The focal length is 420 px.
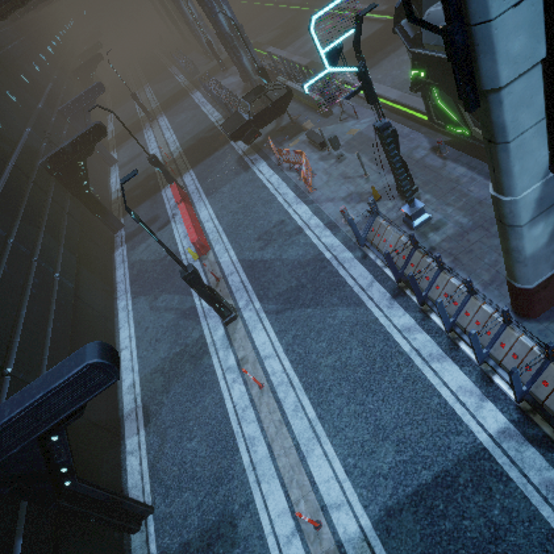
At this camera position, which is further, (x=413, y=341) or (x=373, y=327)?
(x=373, y=327)

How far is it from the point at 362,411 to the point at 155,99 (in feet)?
137

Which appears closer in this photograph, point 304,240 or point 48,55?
point 304,240

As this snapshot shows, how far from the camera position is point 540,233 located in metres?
7.59

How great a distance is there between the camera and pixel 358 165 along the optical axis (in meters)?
17.4

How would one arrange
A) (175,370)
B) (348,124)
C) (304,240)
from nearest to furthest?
(175,370), (304,240), (348,124)

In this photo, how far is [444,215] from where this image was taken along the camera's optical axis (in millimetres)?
12903

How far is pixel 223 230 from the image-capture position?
1944 cm

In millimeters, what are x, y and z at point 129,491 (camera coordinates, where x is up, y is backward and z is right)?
(-6068, -12080, -4075)

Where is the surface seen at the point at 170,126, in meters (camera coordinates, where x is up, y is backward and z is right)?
(11.60, -34.86, -8.05)

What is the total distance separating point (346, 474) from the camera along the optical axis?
29.8ft

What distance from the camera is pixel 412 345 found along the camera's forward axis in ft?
34.0

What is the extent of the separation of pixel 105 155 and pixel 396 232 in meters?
29.1

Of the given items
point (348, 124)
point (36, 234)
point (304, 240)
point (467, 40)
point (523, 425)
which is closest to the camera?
point (467, 40)

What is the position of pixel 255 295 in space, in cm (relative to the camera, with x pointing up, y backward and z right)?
(-69, -1509, -66)

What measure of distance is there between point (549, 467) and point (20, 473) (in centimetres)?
1023

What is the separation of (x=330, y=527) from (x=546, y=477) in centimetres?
440

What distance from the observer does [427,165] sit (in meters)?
15.1

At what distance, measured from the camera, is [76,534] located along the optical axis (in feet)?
32.7

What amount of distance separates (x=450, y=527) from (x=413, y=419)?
2.30 m

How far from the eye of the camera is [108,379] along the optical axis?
829cm

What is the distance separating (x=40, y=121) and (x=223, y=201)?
1384 cm

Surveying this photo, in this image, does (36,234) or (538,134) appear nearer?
(538,134)
